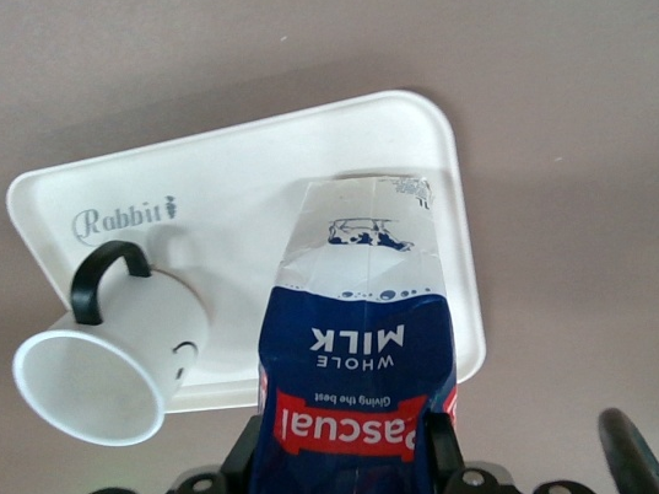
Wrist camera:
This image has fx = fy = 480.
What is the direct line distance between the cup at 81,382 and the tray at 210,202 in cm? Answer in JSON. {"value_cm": 15.3}
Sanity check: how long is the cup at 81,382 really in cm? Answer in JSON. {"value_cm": 12.2}
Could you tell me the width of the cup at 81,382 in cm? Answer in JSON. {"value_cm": 8.0}
